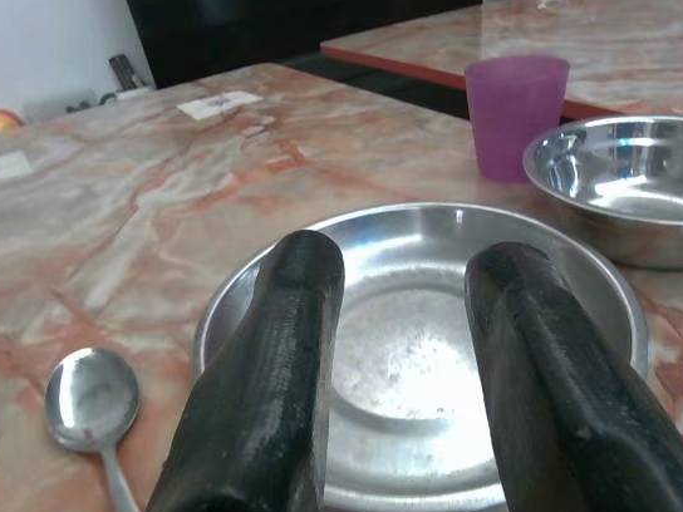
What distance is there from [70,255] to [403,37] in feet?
2.223

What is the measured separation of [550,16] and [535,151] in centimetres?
69.5

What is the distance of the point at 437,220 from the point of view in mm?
299

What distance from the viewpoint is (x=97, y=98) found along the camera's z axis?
50.38 inches

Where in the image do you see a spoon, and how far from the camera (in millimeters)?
(88, 399), 240 millimeters

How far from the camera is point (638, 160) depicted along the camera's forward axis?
0.320 meters

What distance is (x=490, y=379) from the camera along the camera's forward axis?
3.50 inches

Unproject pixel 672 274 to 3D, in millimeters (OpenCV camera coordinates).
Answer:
(179, 10, 266)

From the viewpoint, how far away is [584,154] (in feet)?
1.066

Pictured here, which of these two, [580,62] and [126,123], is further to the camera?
[126,123]

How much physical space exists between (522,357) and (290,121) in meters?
0.561

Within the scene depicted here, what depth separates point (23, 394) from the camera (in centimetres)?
27.4

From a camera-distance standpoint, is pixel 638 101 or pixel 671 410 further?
pixel 638 101

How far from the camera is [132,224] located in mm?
427

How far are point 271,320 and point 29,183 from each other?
23.13 inches

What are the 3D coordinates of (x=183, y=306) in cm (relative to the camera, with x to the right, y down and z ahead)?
(-9.5, 3.1, 31.5)

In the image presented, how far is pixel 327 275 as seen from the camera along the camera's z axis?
3.52 inches

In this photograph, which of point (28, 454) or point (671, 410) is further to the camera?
point (28, 454)
